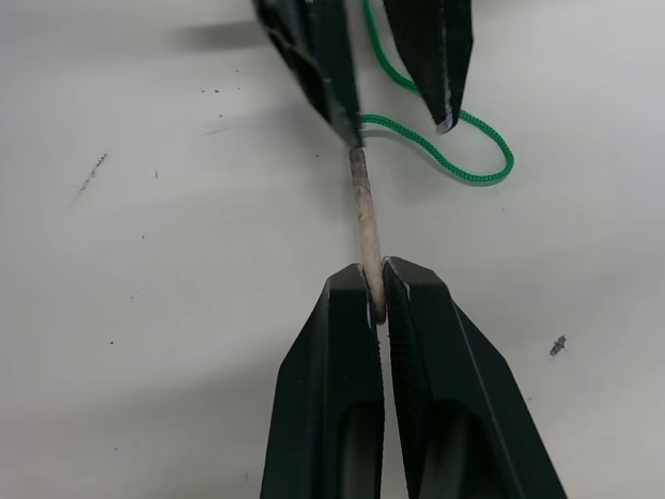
Along the camera's viewing axis, the spot at pixel [122, 158] is 13.9 centimetres out.
In this image, the depth of the spot at pixel [379, 309] is roughly 9.3 centimetres.
The distance of the spot at pixel [468, 14] from the spot at pixel [214, 342] is about 10.6 centimetres.
The depth of the spot at pixel [468, 14] is 9.9 centimetres.
The distance between the lens and the spot at pixel [422, 369] is 6.3 centimetres.
The estimated depth of the spot at pixel [315, 72] from the camera is 9.5 centimetres.
The spot at pixel [214, 342] has a depth from the camera of 11.6 centimetres.
The direct distance between the spot at pixel [460, 206] and the spot at pixel [422, 369] works out to 8.4 centimetres.
